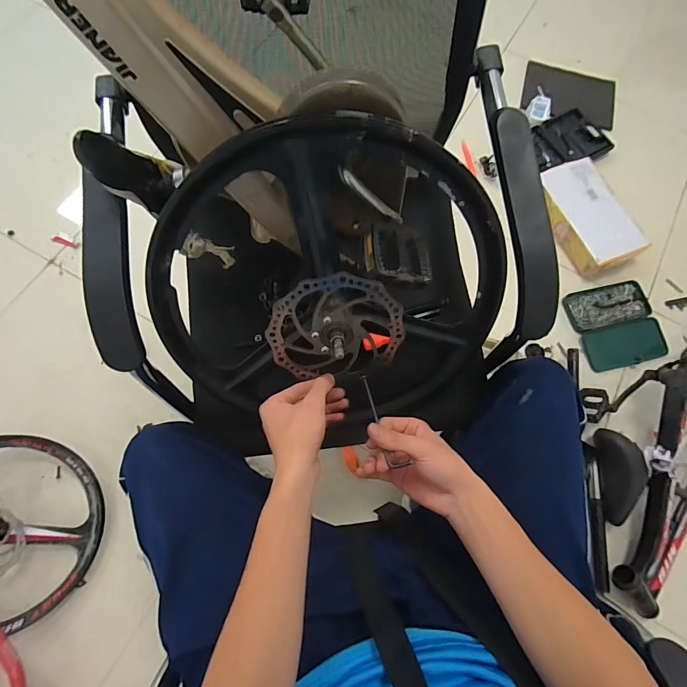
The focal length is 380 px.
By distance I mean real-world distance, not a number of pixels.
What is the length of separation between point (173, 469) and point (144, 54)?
43.1 cm

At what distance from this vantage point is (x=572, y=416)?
51.1cm

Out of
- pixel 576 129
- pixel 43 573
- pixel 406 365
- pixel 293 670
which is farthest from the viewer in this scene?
pixel 576 129

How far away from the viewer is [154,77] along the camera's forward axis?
0.34 metres

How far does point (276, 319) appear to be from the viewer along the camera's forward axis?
1.339ft

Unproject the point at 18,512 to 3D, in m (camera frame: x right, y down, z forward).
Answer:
(-0.788, 0.409, 0.924)

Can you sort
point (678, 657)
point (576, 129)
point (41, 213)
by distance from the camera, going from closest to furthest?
point (678, 657), point (41, 213), point (576, 129)

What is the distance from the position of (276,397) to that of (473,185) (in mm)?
304

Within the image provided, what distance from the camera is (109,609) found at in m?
0.91

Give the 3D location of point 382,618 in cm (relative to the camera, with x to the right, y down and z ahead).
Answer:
(4.0, 28.2, 39.1)

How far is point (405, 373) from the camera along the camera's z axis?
56.0 centimetres

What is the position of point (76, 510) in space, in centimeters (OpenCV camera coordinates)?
(-72.3, 45.2, 103.0)

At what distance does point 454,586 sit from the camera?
1.446 ft

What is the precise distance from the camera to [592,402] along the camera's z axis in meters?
1.02

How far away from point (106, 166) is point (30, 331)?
0.82 meters

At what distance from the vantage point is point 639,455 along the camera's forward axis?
929 millimetres

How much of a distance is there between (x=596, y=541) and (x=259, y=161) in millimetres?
1117

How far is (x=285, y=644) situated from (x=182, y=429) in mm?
298

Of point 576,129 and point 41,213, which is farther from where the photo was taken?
point 576,129

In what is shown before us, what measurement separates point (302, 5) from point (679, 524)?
128.5 centimetres

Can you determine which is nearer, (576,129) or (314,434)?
(314,434)

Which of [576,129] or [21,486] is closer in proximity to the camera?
[21,486]

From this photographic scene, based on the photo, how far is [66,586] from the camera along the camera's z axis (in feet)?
2.79
